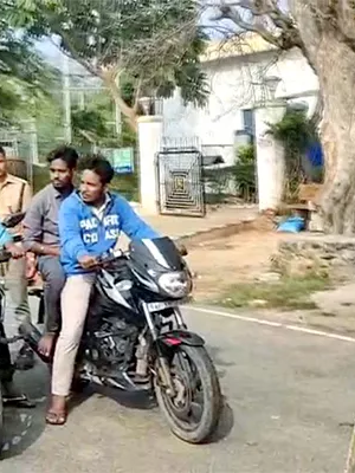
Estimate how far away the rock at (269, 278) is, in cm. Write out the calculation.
Edges: (256, 278), (280, 278)
True size ≈ 30.9 cm
Size in the image = 280 - 256 = 24 px
Focal length ≈ 950 px
Depth = focal length * true size / size in the image = 950 * 30.9 / 24 = 1223.1 cm
